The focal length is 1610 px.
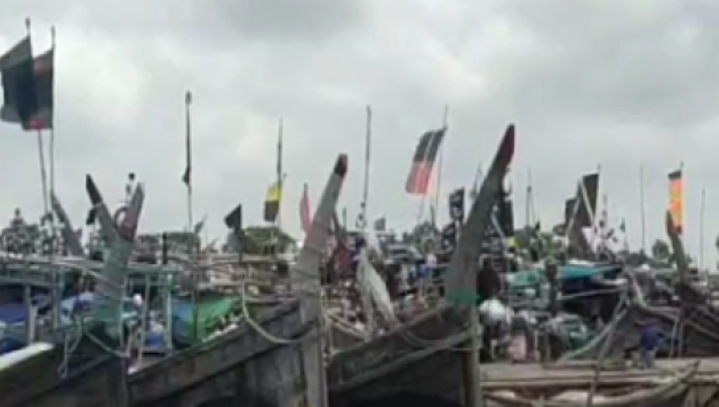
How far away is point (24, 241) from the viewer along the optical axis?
3075cm

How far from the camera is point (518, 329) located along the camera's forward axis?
36658 millimetres

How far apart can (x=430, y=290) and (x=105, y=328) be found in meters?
13.2

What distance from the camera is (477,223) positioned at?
73.5 ft

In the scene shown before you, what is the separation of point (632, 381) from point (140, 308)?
10455 mm

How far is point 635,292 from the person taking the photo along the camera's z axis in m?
36.7

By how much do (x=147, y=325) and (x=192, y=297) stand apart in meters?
0.82

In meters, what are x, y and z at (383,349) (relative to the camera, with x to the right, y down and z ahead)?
(0.36, 2.16, 23.86)

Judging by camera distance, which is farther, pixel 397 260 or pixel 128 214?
pixel 397 260

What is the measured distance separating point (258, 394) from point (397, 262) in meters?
17.5

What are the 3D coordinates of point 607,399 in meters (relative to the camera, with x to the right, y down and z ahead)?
(4.20, 3.32, 27.27)

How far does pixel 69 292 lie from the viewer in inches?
1066

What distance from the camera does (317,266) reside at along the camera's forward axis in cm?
2132

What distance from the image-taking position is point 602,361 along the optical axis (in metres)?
30.5

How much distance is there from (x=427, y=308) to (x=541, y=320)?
1332cm

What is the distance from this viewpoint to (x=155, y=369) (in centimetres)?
2143

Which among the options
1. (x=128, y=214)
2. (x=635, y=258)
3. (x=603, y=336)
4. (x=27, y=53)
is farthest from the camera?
(x=635, y=258)

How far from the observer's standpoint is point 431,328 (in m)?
23.6

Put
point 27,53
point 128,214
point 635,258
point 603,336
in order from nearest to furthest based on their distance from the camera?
1. point 128,214
2. point 27,53
3. point 603,336
4. point 635,258

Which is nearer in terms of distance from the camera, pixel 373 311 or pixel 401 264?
pixel 373 311

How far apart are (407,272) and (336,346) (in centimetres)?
1153

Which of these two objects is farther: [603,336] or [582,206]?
[582,206]

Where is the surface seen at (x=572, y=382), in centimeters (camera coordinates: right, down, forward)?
(395, 331, 2977)
